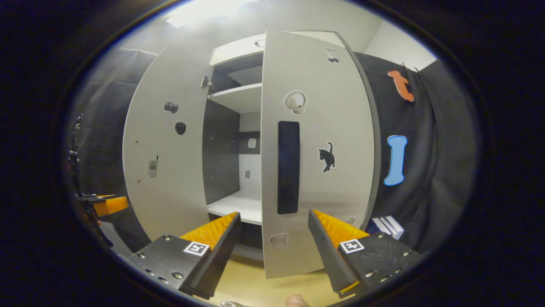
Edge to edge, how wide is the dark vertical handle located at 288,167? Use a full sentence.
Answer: From the image, the width of the dark vertical handle located at 288,167 is estimated at 3.6 cm.
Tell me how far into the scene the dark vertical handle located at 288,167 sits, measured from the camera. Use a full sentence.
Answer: The dark vertical handle located at 288,167 sits 21.9 cm from the camera.
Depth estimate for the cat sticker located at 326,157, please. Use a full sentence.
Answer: The depth of the cat sticker located at 326,157 is 22.8 cm.
